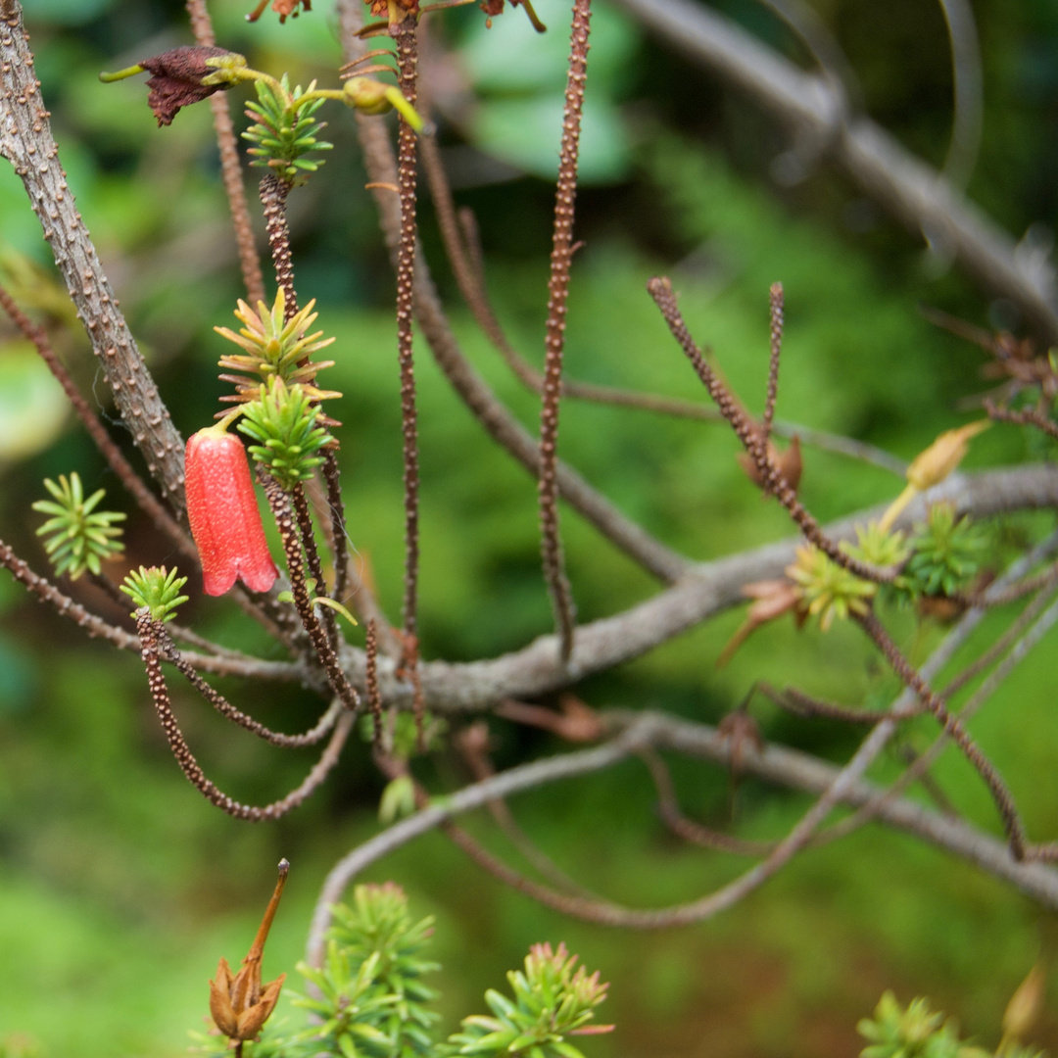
(1) Work out which of the hanging stem at (407, 318) and the yellow bud at (942, 455) is closer to the camera.
Solution: The hanging stem
(2) What distance is the yellow-green new growth at (275, 349) from the camera at in centimetres? Roughly is fine. Say it as you would aloud.
Solution: Eighteen centimetres
(3) Length of the straight line joining the spot at (216, 70) and the brown seed capsule at (246, 986) in centimetres? Roughly is fine. Say it as you would aloud.
Solution: Thirteen centimetres
(4) how far away is the bell-shaped red flower at (224, 513) from the camera in this shot
In centimetres, please. Roughly is fine. Say it as you would aloud.
Solution: Nineteen centimetres
(5) Tell me how far into the scene the spot at (284, 330) sits, measured from the camera. In centimetres, please. Roughly is fine. Say it as you would aloud.
Solution: Eighteen centimetres
(6) How far back from the lens is the brown seed capsule at (246, 986) in centimetres? Roughly is fine. Say it as you would aloud.
Solution: Twenty centimetres
(7) Checking: how far is the spot at (216, 70) from my camera right now in centimetres? Roughly is fine. Say it as you would aloud.
Solution: Eighteen centimetres
(8) Give me the direct distance from the bell-shaped red flower at (224, 513) to the yellow bud at (942, 455). In centimetres, please. Roughly is fine. Say it as you would aloud.
Solution: Thirteen centimetres
